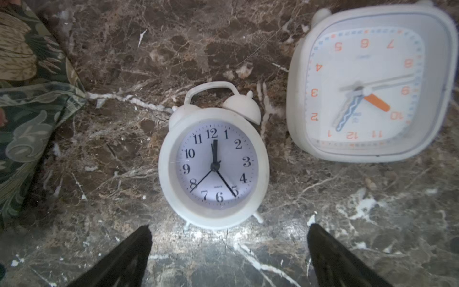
Operator: From the camera's view, which side of the square white clock located at column 368, row 84 should I push, left or right, to slide it toward the white twin-bell clock located at column 213, row 169?
Robot: right
Operator: With y growing downward, would a filter keeping objects whose y is smaller than the y of the square white clock located at column 368, row 84 keep the white twin-bell clock located at column 213, row 169?
Robot: no
Operator: With zero at the image's left edge, would a horizontal ruler reading at the square white clock located at column 368, row 84 exceed one at the white twin-bell clock located at column 213, row 169?
Robot: yes
Operator: Which of the white twin-bell clock located at column 213, row 169 or the square white clock located at column 368, row 84 sits with a smaller gap to the image's upper border?
Robot: the square white clock
